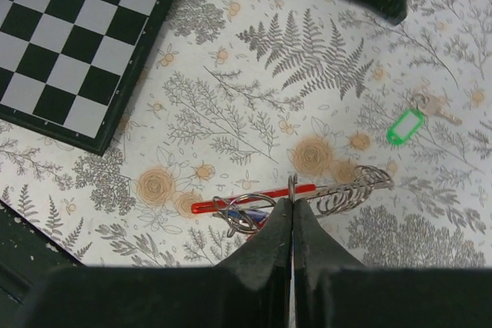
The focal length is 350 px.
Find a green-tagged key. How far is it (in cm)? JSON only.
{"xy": [410, 120], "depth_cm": 39.4}
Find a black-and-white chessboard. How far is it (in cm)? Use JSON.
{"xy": [54, 22], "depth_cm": 37.7}
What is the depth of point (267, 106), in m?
0.39
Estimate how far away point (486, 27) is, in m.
0.41
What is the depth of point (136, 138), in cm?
38.6
